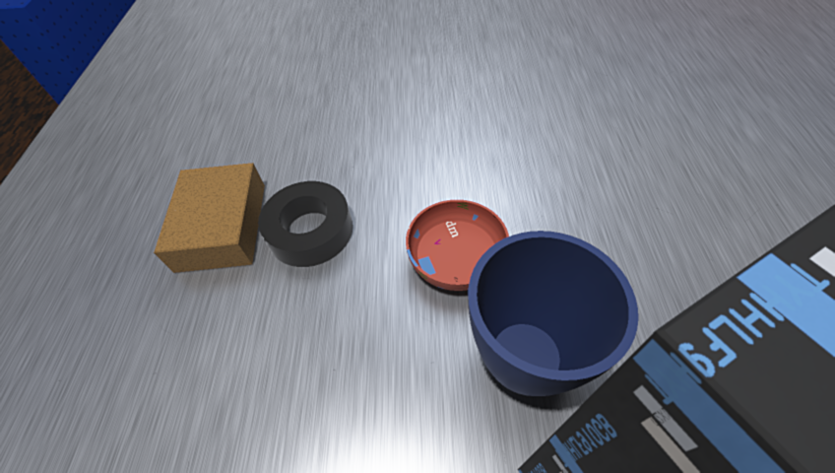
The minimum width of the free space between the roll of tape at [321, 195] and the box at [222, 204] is 8mm.
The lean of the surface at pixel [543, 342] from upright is 90°.
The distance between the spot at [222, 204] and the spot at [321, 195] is 65mm.
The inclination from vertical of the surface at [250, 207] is 1°.
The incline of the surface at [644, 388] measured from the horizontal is 90°.
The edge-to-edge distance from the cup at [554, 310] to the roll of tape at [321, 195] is 105mm.
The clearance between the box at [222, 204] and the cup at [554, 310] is 152mm.
